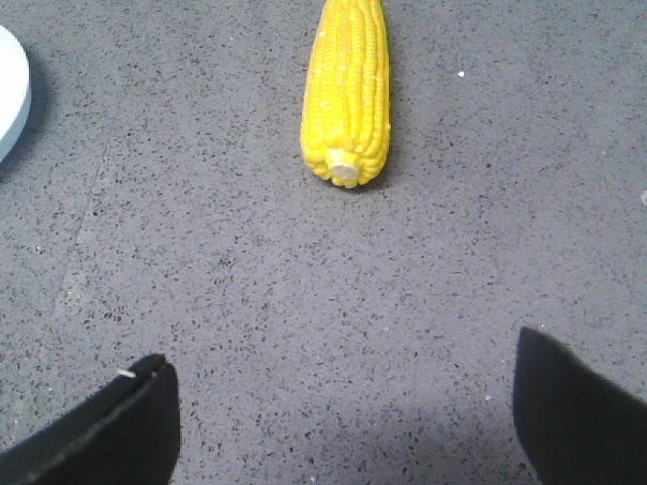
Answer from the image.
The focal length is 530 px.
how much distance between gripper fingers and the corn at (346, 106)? About 20.2 cm.
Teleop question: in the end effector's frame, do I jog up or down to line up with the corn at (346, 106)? Up.
